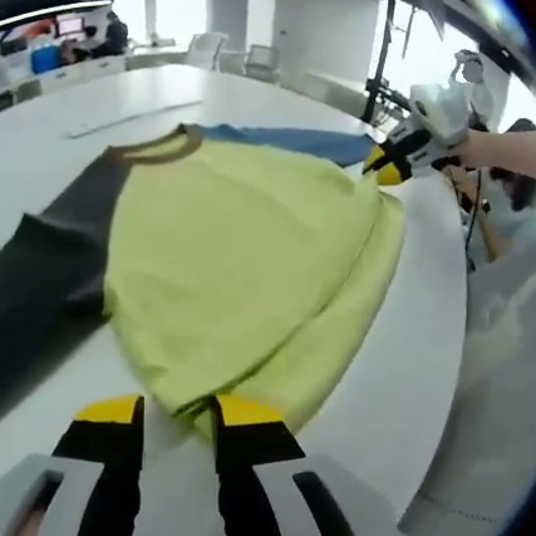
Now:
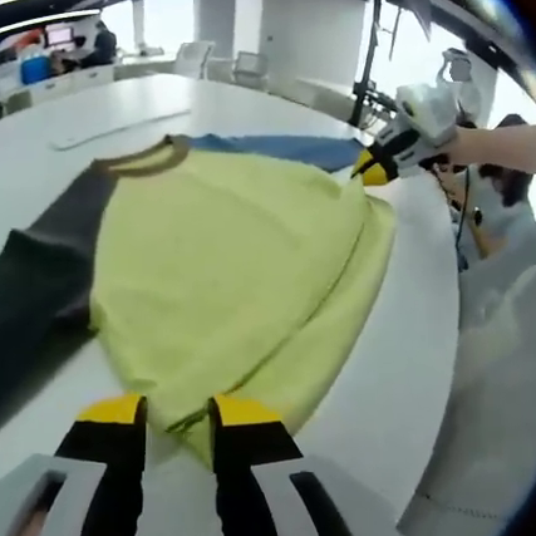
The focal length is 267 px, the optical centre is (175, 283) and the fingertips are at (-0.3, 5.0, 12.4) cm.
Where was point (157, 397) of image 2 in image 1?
[165, 384]
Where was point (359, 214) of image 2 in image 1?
[371, 210]
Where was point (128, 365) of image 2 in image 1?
[140, 351]
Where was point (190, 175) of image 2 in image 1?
[203, 164]
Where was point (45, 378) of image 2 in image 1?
[55, 363]
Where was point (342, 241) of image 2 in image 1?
[353, 237]
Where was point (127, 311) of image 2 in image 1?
[141, 296]
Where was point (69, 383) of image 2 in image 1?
[80, 368]
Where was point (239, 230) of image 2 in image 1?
[252, 220]
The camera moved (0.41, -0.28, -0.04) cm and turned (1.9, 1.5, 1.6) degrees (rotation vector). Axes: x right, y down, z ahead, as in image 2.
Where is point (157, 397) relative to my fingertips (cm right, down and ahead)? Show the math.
In image 1: (165, 384)
Lens distortion: small
Corrected for the turn = (165, 384) rotated by (-1.9, -1.5, -1.6) degrees = (161, 395)
Shift in x = 161 - 157 = 4 px, too small to triangulate
Depth ≈ 13.2 cm
Right of the camera ≈ -1.0 cm
Down from the camera ≈ 6.0 cm
Offset = (right, down, depth) - fingertips = (-1.0, 6.0, 13.2) - (-0.3, 5.0, 12.4) = (-0.7, 1.0, 0.8) cm
If I closed now, would that point be between the fingertips? maybe
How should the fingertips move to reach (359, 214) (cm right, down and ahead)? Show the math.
In image 1: (371, 210)
Lens distortion: too large to triangulate
Depth ≈ 23.5 cm
Right of the camera ≈ 20.3 cm
Down from the camera ≈ -7.6 cm
Offset = (right, down, depth) - fingertips = (20.3, -7.6, 23.5) - (-0.3, 5.0, 12.4) = (20.6, -12.6, 11.1) cm
If I closed now, would that point be between the fingertips? no
